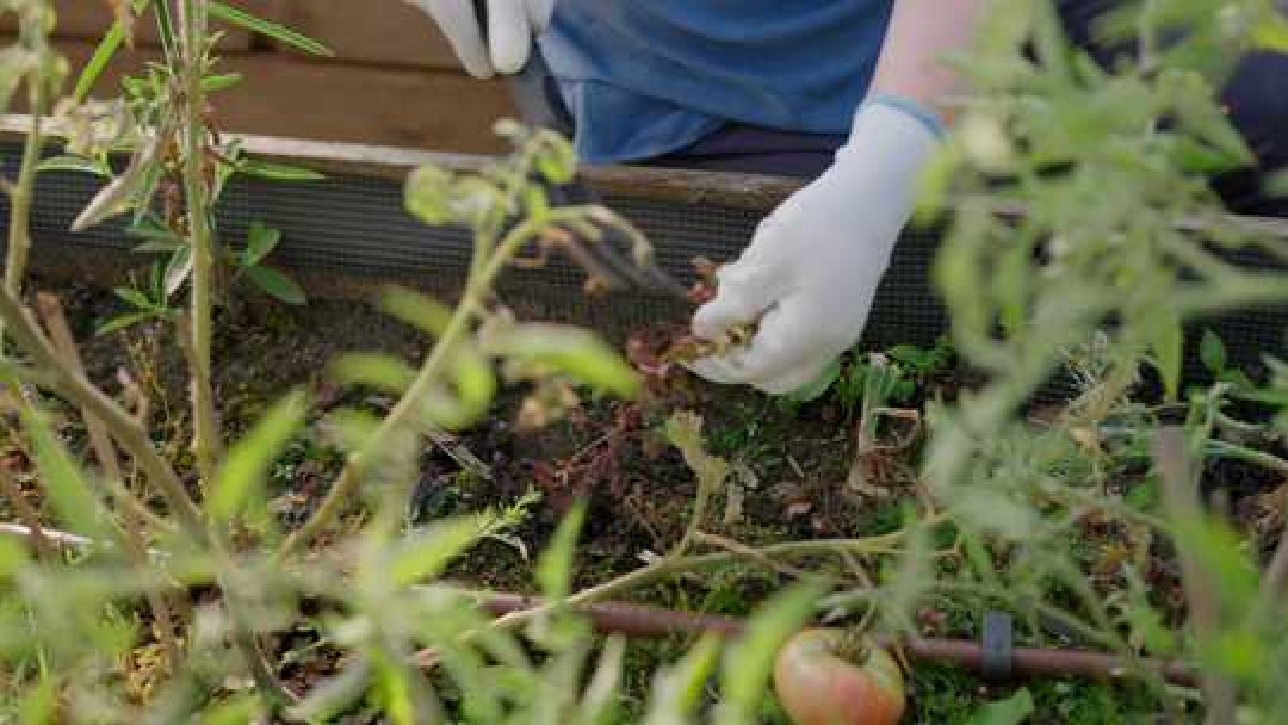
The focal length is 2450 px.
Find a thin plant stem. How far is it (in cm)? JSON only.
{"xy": [688, 566], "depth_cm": 134.0}
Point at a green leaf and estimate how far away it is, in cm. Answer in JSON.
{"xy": [568, 356], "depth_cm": 94.3}
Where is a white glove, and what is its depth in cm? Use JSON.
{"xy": [821, 256], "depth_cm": 144.6}
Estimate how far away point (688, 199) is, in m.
1.70
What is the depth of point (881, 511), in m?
1.62
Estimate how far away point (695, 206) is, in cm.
170.0
